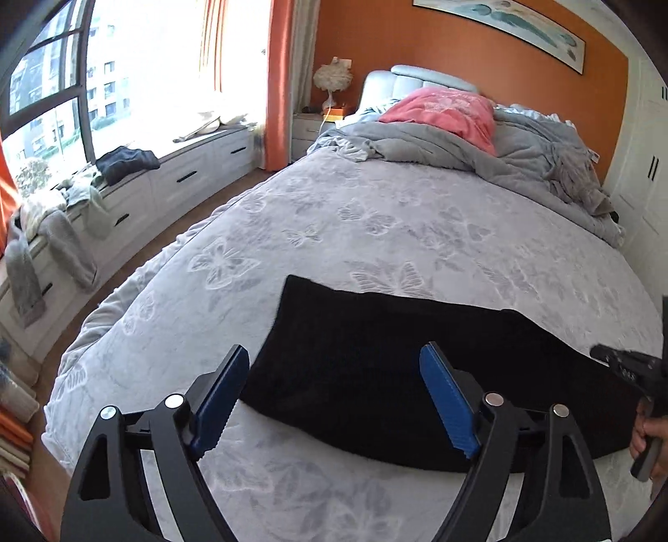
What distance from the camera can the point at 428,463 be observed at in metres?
0.19

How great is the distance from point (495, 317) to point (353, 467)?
0.26 meters

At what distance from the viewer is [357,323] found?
279 mm

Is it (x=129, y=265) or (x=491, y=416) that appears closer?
(x=491, y=416)

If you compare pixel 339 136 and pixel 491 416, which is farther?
pixel 339 136

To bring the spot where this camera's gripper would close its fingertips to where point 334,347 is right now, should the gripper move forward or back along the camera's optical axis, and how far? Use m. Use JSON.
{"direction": "forward", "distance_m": 0.131}

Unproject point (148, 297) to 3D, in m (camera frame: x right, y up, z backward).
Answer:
(-0.275, -0.025, -0.307)

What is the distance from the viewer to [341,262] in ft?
1.32

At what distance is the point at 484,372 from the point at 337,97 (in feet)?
7.06

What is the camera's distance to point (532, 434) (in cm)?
5.3

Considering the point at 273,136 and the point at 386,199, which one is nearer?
the point at 386,199

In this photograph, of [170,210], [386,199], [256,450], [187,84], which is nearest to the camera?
[256,450]

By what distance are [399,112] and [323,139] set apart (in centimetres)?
45.5

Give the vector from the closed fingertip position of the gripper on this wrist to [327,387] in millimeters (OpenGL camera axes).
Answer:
(-7, -68, -104)

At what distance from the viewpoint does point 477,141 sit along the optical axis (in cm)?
92.4

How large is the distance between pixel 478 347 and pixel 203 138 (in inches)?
60.87

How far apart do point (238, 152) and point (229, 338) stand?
1.59 m

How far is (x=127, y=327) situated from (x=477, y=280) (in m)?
0.56

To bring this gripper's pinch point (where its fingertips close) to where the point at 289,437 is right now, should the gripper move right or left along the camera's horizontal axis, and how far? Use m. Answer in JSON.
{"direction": "left", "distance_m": 0.044}

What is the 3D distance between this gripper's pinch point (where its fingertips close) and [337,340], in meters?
0.14

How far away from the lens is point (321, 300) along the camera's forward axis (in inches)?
11.44

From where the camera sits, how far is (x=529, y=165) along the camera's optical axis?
1.00 metres

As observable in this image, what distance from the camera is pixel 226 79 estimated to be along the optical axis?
1.42m

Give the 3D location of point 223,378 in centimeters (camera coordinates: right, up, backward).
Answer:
(-4.2, -3.7, -8.5)

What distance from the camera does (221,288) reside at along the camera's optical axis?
0.34 metres

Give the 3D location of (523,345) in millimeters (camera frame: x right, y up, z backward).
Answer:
(269, -93, -290)

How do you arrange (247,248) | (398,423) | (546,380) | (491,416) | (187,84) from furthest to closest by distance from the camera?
1. (187,84)
2. (247,248)
3. (546,380)
4. (398,423)
5. (491,416)
